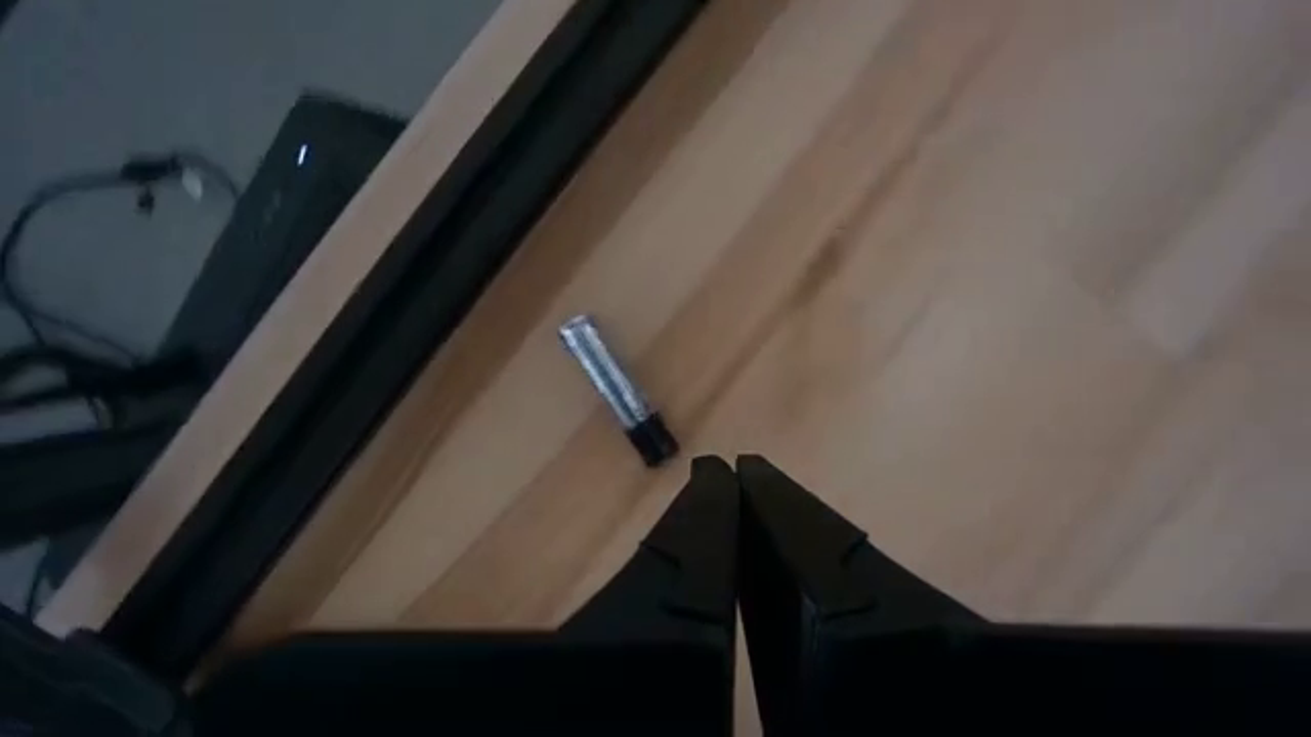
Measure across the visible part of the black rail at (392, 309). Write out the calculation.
True size: about 2.2 cm
Endpoints: (363, 287), (438, 345)
Apparent size = sqrt((438 - 363)^2 + (345 - 287)^2) = 95 px
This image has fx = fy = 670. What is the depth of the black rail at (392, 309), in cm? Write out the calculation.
Depth = focal length * true size / apparent size = 670 * 2.2 / 95 = 15.5 cm
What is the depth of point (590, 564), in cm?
17.6
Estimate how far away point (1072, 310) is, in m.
0.172
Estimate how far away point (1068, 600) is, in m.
0.177
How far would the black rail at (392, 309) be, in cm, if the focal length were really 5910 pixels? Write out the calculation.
Depth = focal length * true size / apparent size = 5910 * 2.2 / 95 = 136.9 cm
